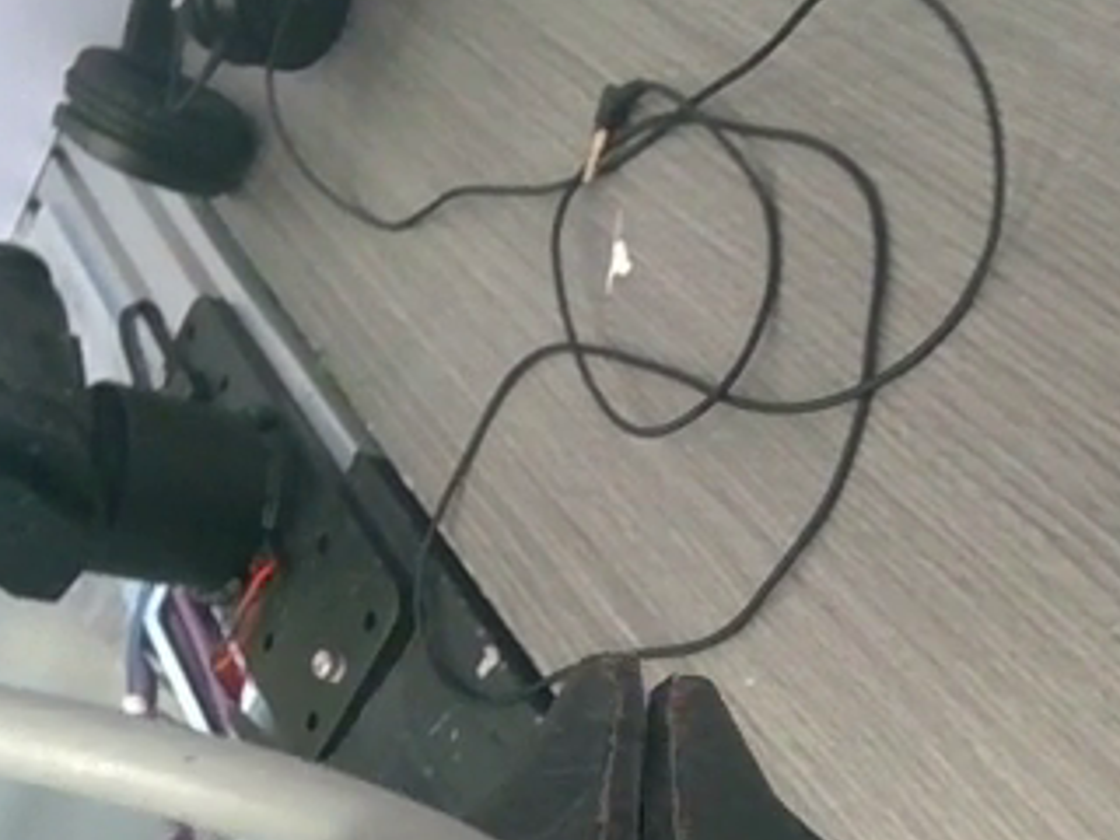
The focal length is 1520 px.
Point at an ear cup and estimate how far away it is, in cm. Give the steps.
Pixel: (173, 134)
Edge pixels: (65, 86), (247, 166)
Span in the image = √((247 − 65)² + (166 − 86)²) = 199 px
Physical span ≈ 6.9 cm
Distance = focal length × physical span ÷ span in the image = 1520 × 6.9 ÷ 199 = 52.7 cm
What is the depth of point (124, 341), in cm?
62.7
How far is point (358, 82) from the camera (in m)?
0.54
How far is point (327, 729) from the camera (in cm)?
46.8
